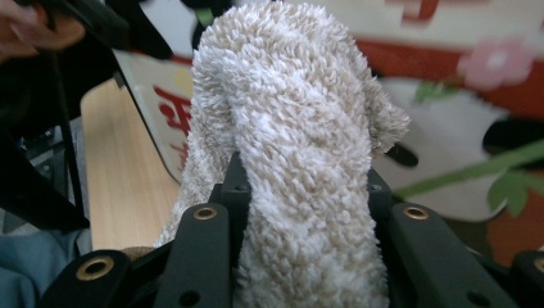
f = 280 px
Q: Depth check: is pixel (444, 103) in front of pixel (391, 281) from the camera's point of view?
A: No.
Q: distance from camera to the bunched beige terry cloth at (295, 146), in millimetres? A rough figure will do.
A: Roughly 75 millimetres.
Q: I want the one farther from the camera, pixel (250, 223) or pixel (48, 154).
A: Pixel (48, 154).
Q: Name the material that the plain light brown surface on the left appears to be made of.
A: Light wood
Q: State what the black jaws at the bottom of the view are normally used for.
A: Gripping and holding objects
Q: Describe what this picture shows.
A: A black gripper holds a fluffy beige item in front of a colourful printed backdrop with a pink flower and green leaves, with a light wooden surface and part of a person's hand at the left.
